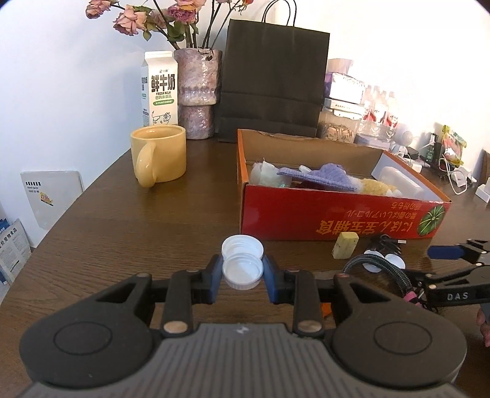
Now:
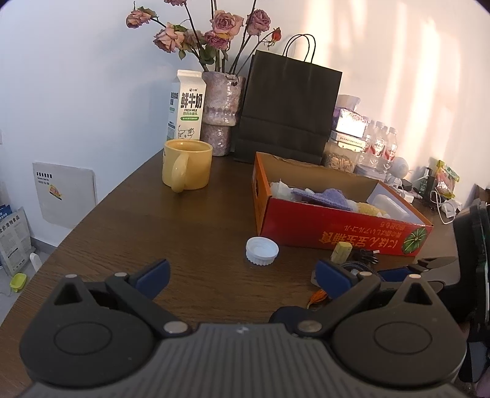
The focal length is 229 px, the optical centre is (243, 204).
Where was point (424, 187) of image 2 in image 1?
[431, 155]
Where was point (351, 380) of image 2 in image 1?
on the gripper
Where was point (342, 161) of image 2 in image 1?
[340, 131]
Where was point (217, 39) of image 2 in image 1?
[182, 12]
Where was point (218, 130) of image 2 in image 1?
[198, 110]
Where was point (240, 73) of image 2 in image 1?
[214, 46]
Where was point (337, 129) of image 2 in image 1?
[331, 95]
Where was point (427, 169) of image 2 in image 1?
[433, 135]
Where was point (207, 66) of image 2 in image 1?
[177, 43]
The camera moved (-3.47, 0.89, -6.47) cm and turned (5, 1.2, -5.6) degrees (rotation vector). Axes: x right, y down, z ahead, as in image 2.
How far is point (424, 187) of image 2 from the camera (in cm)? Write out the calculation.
In image 1: (431, 155)
Lens distortion: too large to triangulate
Depth ≈ 75.3 cm
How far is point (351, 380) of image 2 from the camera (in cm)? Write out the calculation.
In image 1: it moves with the camera, so can't triangulate
Depth ≈ 3.6 cm
